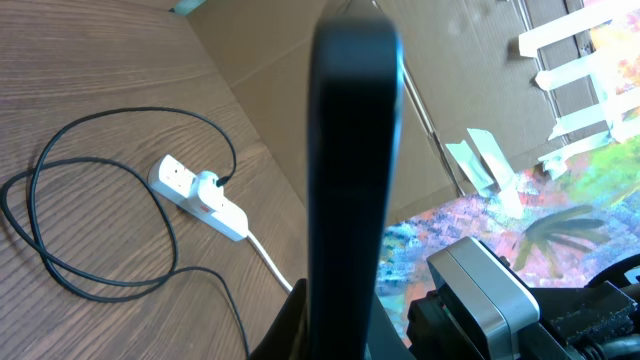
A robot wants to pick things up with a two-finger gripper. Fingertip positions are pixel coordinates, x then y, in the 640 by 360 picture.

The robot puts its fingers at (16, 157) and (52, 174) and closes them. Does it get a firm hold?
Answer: Yes

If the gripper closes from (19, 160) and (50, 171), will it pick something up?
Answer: Yes

